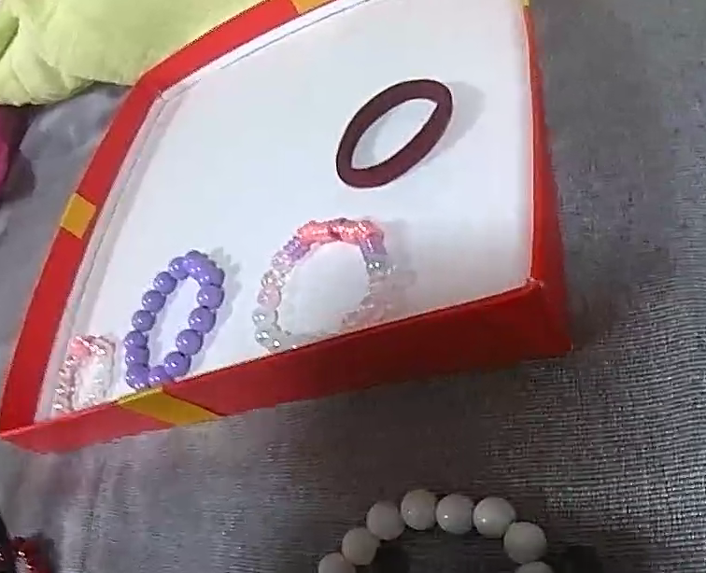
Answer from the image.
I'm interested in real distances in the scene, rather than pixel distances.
Input: How far would I have to move to get from pixel 100,351 to pixel 517,376 in a straight line?
Output: ~19.8 centimeters.
Input: Let me check the distance from pixel 352,272 to pixel 2,416.
Output: ~20.0 centimeters.
Input: Is the camera closer to pixel 352,272 than to pixel 105,198?
Output: Yes.
Input: Depth order question: does pixel 618,539 come after pixel 2,416 going away from the camera?
Output: No.
